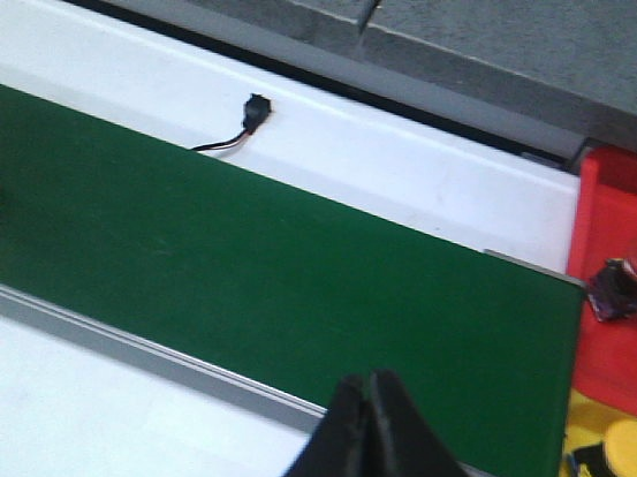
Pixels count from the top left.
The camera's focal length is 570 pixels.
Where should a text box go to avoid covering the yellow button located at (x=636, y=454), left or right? Left.
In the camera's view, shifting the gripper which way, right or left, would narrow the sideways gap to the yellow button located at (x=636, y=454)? Right.
